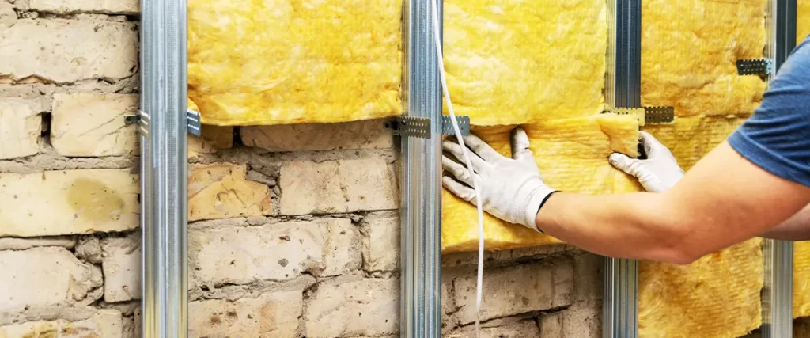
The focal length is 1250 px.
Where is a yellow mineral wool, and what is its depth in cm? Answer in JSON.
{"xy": [558, 169], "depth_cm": 215.1}
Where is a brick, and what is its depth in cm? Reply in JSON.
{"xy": [273, 251], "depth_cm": 203.6}
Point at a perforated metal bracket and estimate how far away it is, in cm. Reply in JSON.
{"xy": [425, 126], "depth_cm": 197.9}
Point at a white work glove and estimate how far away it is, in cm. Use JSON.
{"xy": [497, 178], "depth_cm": 204.6}
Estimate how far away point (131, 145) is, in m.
1.933
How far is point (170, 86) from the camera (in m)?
1.805
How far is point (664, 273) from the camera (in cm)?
229.3
